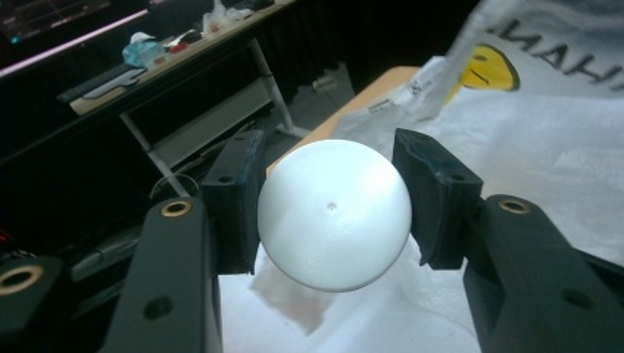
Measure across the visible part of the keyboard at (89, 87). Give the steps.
True span: about 31.4 cm
Edges: (58, 99), (142, 68)
Apparent span = sqrt((142 - 58)^2 + (99 - 68)^2) = 90 px
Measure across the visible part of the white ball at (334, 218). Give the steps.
True span: about 4.5 cm
Edges: (334, 140), (334, 290)
Apparent span = 290 - 140 = 150 px
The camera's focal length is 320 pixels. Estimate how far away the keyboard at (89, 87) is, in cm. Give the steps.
Distance = focal length * true span / apparent span = 320 * 31.4 / 90 = 111.6 cm
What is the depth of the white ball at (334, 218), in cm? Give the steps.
Distance = focal length * true span / apparent span = 320 * 4.5 / 150 = 9.6 cm
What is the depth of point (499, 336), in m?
0.062
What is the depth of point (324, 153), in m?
0.100
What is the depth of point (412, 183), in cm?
9.8
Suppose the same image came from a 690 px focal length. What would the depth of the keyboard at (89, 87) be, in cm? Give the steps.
Distance = focal length * true span / apparent span = 690 * 31.4 / 90 = 240.7 cm
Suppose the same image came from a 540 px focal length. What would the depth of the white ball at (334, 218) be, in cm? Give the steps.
Distance = focal length * true span / apparent span = 540 * 4.5 / 150 = 16.2 cm
